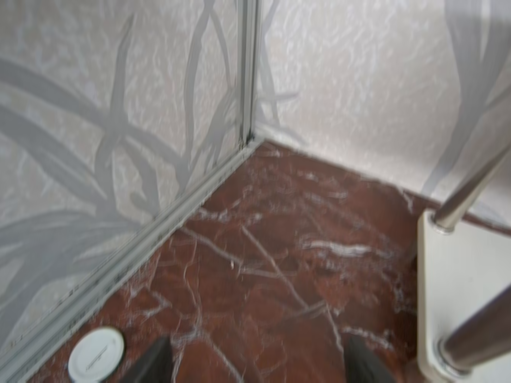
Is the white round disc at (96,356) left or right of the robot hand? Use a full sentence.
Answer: Relative to my fingers, the white round disc at (96,356) is on my left.
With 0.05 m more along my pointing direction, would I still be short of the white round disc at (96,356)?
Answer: Yep
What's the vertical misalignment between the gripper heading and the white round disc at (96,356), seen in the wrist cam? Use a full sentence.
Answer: In the eye-in-hand camera, the up/down gap between the gripper's aim and the white round disc at (96,356) is 0.144 m down.
